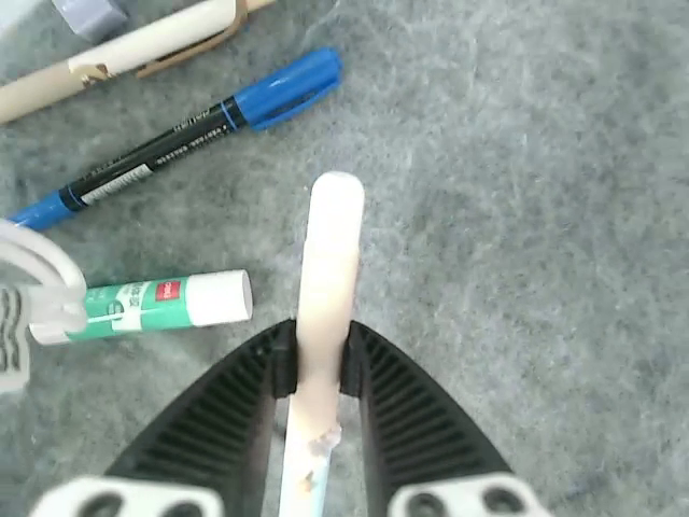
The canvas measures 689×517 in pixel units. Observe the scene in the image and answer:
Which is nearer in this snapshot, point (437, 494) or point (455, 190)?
point (437, 494)

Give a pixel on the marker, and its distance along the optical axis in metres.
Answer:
[184,134], 0.185 metres

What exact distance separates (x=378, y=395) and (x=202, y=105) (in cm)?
13.9

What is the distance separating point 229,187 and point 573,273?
0.147m

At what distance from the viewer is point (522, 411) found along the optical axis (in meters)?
0.214

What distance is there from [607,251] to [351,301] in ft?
0.429

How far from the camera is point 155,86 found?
19.0 cm

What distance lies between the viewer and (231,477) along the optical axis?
0.276 ft

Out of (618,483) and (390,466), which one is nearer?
(390,466)

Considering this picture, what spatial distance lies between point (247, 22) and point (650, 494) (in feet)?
0.881

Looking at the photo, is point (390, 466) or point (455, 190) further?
point (455, 190)

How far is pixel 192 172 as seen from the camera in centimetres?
19.5

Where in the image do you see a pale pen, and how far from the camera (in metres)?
(328, 260), 0.123 metres

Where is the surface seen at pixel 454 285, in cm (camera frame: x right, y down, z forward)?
(4.2, 1.1, 20.4)

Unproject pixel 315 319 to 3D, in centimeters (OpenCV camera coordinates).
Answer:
(-1.0, 1.6, 12.7)

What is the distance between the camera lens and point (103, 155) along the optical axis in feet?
0.633

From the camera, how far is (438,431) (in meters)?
0.095

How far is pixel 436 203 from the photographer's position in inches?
7.83

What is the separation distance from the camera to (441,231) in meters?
0.201
